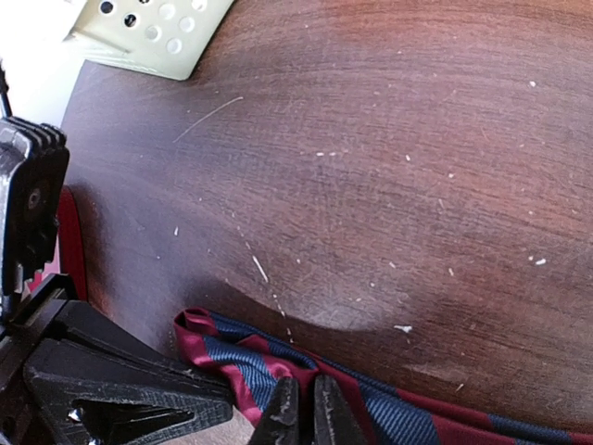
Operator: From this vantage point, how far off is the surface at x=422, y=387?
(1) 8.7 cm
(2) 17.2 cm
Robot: (1) 8.7 cm
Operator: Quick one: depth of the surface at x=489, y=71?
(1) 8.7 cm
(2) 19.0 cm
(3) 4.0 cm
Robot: (1) 8.7 cm
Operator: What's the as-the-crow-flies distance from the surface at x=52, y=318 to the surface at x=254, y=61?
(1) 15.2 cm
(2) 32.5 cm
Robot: (1) 15.2 cm
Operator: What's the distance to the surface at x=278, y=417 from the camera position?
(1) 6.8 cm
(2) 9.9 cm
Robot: (1) 6.8 cm
